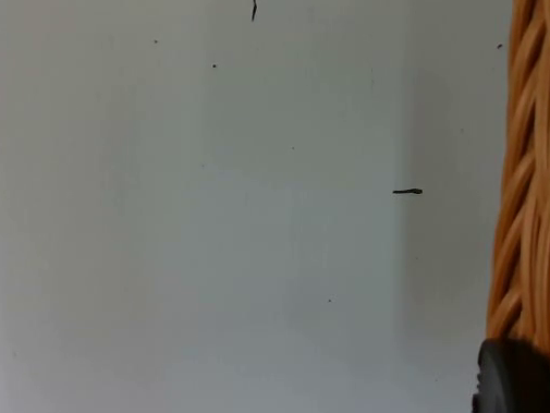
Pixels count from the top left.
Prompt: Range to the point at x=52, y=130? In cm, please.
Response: 22.4 centimetres

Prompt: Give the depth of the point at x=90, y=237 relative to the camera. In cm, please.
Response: 23.6 centimetres

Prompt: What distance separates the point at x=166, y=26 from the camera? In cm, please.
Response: 22.9 centimetres

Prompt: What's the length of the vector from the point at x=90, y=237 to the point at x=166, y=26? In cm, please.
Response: 7.7 centimetres

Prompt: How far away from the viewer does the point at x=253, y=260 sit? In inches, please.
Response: 10.2 inches

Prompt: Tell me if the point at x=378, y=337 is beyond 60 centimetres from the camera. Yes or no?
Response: No

